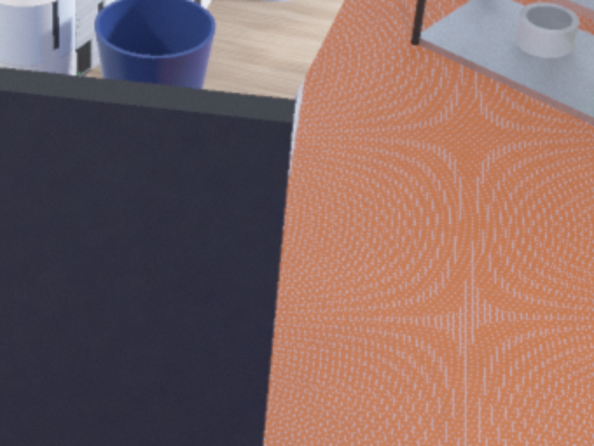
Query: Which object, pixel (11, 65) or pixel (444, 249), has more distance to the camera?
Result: Comparing pixel (444, 249) and pixel (11, 65), the more distant object is pixel (444, 249).
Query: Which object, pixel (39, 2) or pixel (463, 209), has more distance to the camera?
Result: Comparing pixel (463, 209) and pixel (39, 2), the more distant object is pixel (463, 209).
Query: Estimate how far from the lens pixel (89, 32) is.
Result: The camera sees pixel (89, 32) at a depth of 111.6cm.
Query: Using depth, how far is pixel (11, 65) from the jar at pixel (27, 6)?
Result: The actual distance between pixel (11, 65) and the jar at pixel (27, 6) is close to 5.2cm.
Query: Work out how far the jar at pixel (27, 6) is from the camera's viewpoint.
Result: Relative to the camera, the jar at pixel (27, 6) sits at a depth of 101.1cm.
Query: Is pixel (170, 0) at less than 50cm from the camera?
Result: no
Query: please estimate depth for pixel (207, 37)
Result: The camera sees pixel (207, 37) at a depth of 104.2cm.
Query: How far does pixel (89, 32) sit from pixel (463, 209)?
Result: As the crow flies, pixel (463, 209) to pixel (89, 32) is 116.5cm.
